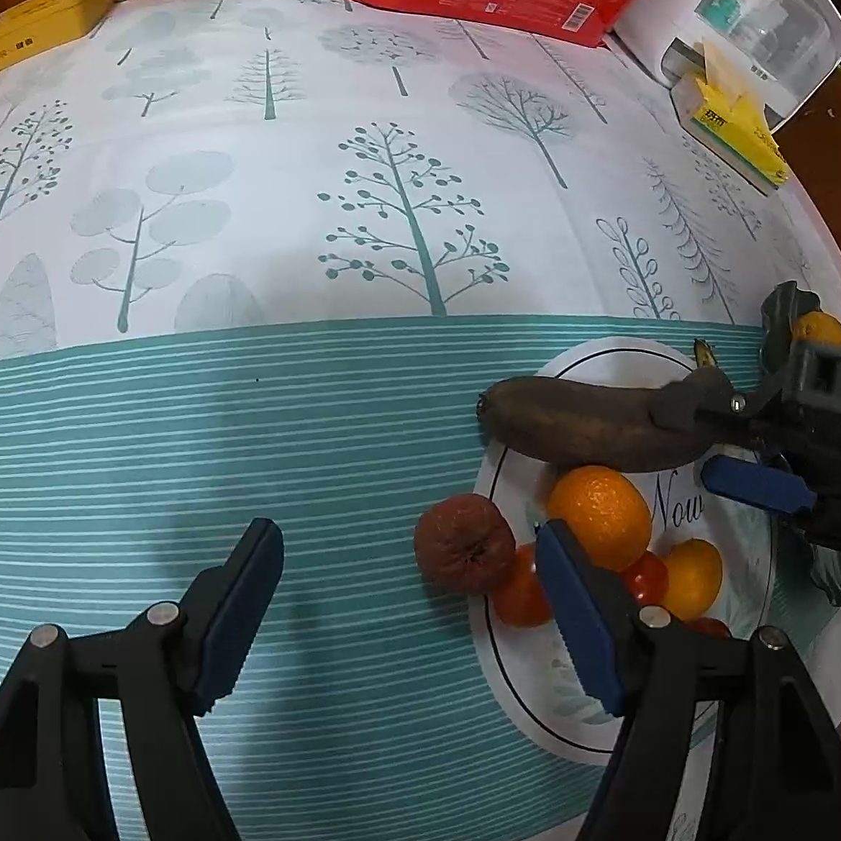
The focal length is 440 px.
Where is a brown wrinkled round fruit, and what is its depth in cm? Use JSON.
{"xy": [464, 544], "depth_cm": 12.4}
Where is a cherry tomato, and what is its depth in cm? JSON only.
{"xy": [648, 577], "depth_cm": 13.8}
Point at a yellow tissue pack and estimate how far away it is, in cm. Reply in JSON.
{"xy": [724, 116], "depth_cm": 27.1}
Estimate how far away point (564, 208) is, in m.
0.21
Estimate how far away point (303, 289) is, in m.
0.17
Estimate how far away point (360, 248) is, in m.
0.18
